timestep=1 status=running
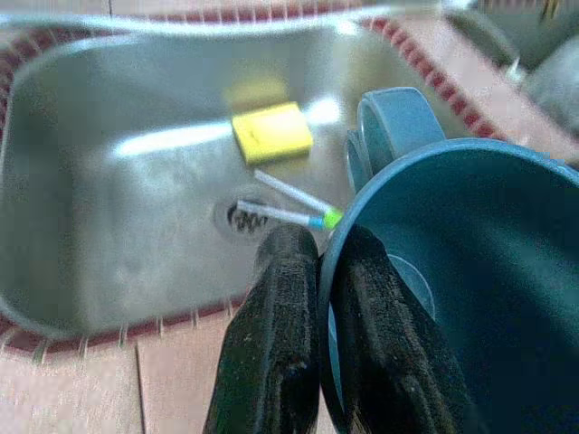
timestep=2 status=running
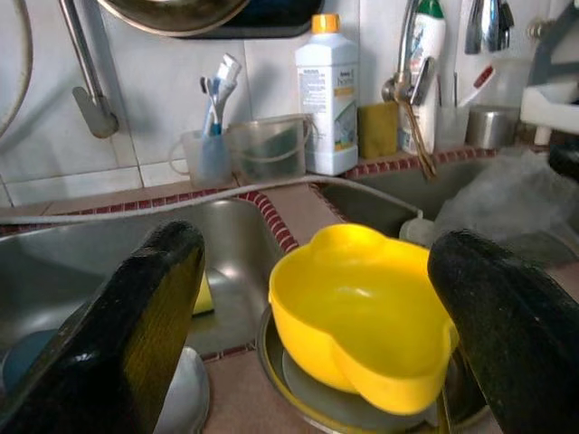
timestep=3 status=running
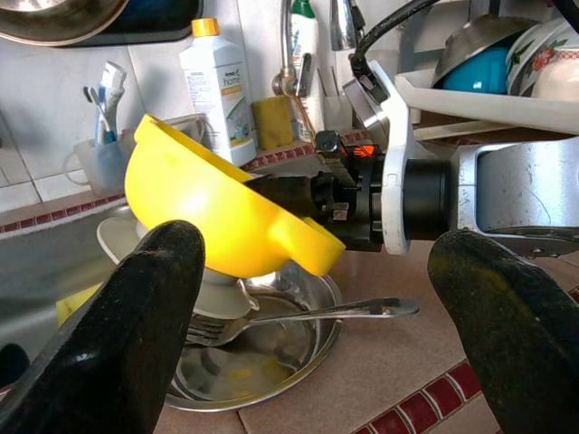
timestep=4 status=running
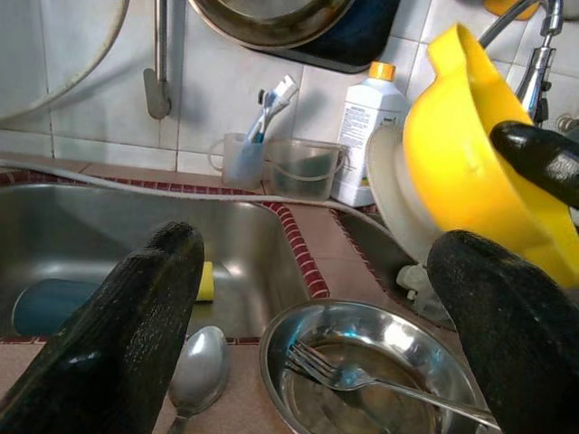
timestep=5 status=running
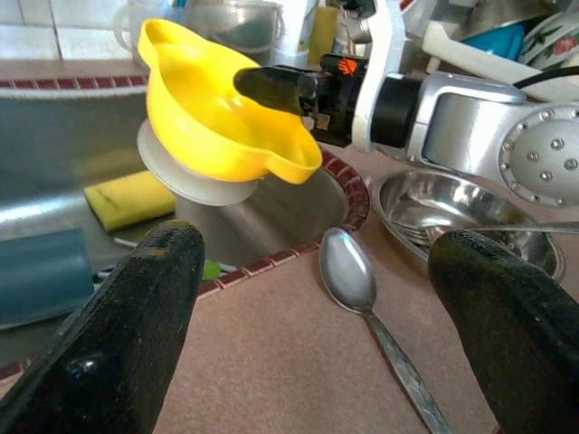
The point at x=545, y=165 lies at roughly 0.187 m from the camera.
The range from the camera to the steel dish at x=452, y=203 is 0.325 m.
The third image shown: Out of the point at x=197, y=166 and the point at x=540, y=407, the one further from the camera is the point at x=197, y=166.
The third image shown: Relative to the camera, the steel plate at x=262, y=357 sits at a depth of 0.248 m.
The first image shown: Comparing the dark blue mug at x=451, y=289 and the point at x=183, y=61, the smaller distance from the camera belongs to the dark blue mug at x=451, y=289.
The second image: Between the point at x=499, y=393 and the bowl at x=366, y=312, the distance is 0.173 m.
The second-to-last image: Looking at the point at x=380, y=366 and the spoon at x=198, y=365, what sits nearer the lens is the spoon at x=198, y=365.
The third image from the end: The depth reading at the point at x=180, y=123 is 0.556 m.
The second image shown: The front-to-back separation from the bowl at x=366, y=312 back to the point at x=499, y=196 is 0.344 m.
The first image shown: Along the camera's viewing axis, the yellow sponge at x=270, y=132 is 0.488 m out.
